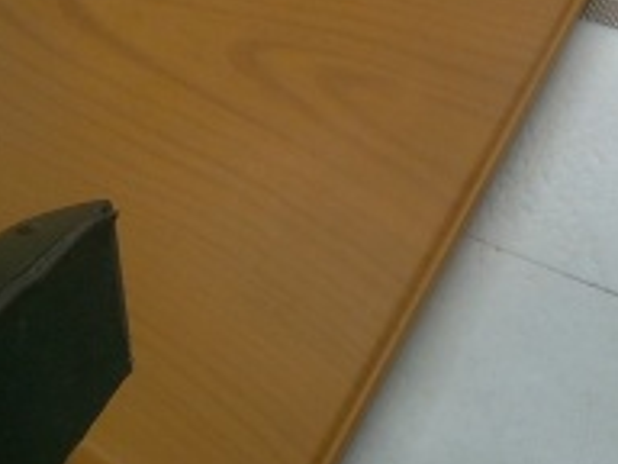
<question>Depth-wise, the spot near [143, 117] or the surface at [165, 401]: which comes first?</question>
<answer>surface at [165, 401]</answer>
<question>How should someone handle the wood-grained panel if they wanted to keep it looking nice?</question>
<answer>Avoid dragging hard or sharp things across it, so its surface doesn't get scratched.</answer>
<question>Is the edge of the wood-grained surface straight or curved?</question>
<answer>Straight</answer>
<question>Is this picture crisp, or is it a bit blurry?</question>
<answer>It is a bit blurry, with soft edges and little fine detail.</answer>
